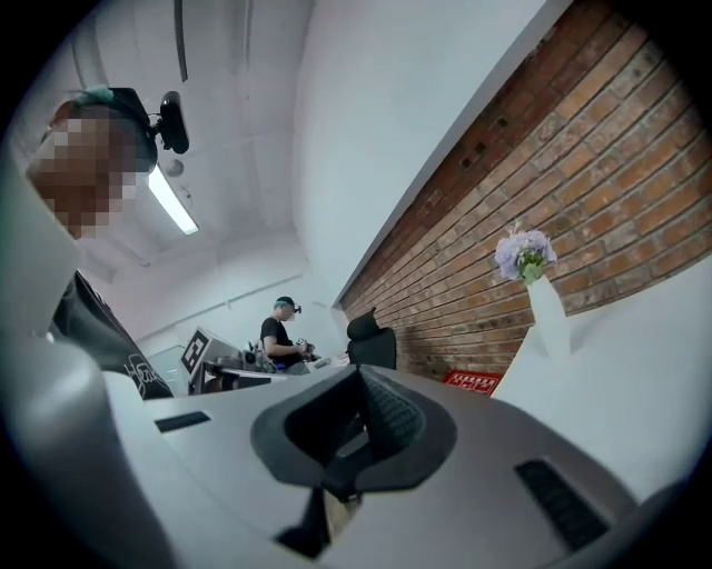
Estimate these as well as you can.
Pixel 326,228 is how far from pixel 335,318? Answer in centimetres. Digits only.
161.3

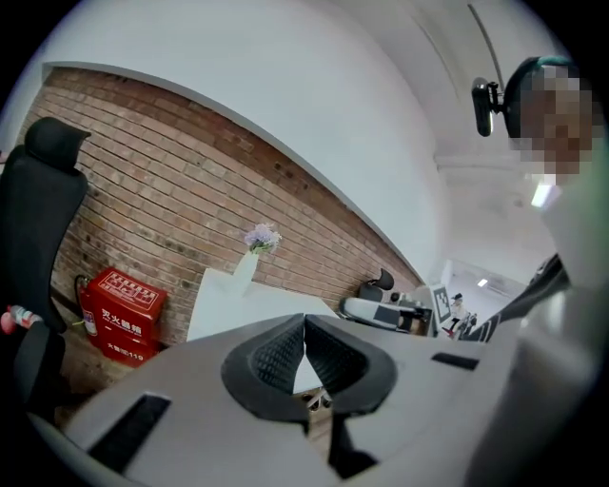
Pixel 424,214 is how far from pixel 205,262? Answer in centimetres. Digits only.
214.8

